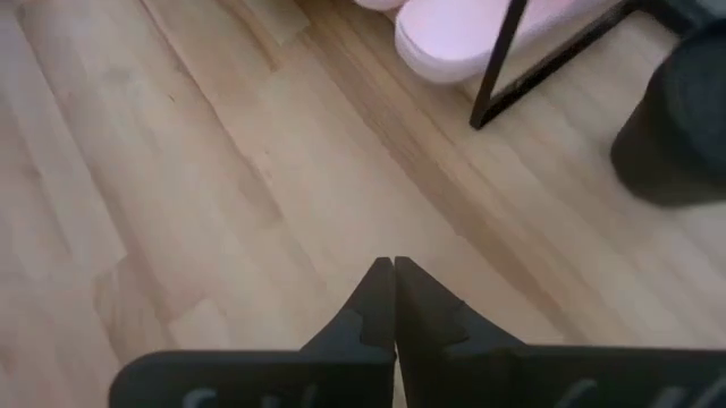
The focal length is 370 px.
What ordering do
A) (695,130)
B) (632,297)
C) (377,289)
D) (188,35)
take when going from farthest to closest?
(188,35)
(632,297)
(695,130)
(377,289)

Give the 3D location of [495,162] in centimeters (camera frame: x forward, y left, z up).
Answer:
(32.5, -11.9, 3.9)

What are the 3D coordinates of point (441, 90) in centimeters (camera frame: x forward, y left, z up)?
(34.9, -7.7, 11.1)

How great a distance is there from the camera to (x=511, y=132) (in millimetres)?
330

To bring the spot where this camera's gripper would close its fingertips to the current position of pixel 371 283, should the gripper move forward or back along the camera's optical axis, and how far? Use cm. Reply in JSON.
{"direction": "back", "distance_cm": 2.0}

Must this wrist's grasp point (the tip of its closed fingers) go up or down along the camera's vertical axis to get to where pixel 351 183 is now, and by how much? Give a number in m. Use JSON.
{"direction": "up", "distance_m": 0.040}

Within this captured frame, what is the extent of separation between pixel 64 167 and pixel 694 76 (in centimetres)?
54.4

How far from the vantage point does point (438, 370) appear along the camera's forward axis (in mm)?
66

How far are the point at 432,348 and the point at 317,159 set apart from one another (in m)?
0.292

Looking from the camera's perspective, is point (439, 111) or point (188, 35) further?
point (188, 35)

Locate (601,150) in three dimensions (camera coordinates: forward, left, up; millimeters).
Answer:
(317, -210, 49)

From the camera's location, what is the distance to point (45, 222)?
0.366m

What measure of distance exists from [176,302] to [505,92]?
0.336m

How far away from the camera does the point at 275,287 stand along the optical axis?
12.51 inches

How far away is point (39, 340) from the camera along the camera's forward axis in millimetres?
330

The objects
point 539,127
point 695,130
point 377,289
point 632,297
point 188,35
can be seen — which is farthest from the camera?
point 188,35

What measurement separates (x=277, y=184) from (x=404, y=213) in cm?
12.1

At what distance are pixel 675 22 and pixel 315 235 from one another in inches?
14.82

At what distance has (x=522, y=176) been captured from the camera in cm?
31.9

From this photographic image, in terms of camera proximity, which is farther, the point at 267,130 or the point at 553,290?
the point at 267,130

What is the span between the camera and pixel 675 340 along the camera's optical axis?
274 millimetres

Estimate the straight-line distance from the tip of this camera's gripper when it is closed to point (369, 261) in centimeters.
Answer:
20.7

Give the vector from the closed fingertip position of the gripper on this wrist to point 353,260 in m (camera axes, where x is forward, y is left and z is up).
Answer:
(0.207, 0.017, -0.027)

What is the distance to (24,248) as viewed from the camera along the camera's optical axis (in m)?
0.361

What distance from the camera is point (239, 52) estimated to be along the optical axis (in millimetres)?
393

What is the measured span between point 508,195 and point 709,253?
15.8 cm

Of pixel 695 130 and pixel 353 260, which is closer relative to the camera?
pixel 695 130
